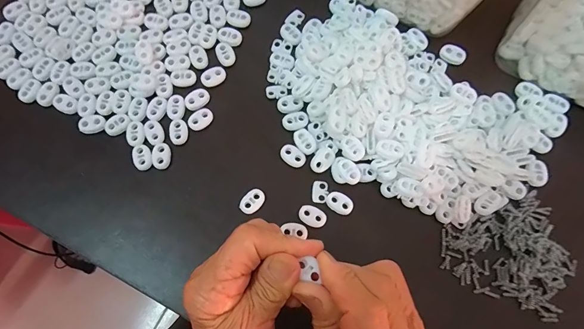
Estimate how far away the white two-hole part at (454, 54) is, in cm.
30.7
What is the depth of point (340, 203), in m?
0.278
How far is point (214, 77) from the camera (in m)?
0.300
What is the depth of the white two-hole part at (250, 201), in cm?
28.1
